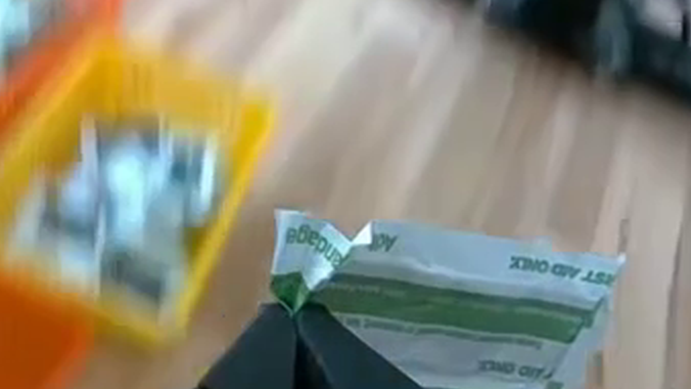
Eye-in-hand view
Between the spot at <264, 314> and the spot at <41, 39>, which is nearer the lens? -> That would be the spot at <264, 314>.
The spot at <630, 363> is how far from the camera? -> Roughly 41 centimeters.
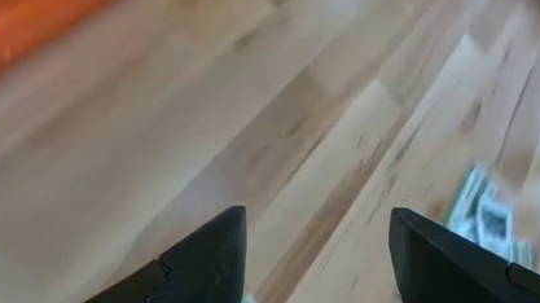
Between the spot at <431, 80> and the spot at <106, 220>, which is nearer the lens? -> That would be the spot at <106, 220>.
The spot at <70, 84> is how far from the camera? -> Roughly 22 centimeters.
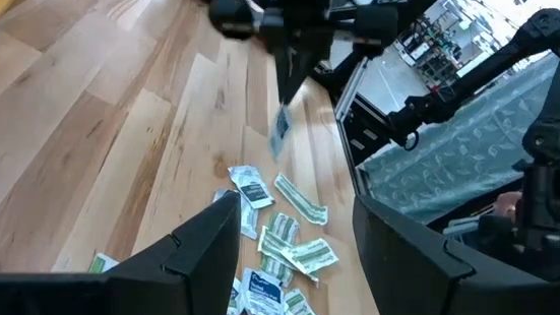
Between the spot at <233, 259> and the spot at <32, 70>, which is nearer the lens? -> That would be the spot at <233, 259>.
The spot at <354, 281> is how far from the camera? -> Roughly 40 centimeters.
